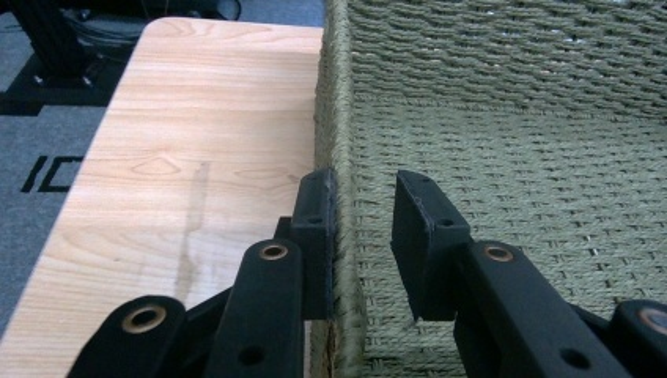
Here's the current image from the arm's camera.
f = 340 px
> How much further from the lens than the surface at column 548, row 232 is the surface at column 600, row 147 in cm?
5.2 centimeters
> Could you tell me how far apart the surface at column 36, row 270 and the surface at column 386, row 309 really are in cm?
19.4 centimeters
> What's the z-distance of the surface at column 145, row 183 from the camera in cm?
22.7 centimeters
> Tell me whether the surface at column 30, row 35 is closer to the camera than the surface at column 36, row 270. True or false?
false
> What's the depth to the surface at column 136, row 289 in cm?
18.7 centimeters
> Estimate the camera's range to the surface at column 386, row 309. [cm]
18.3 centimeters
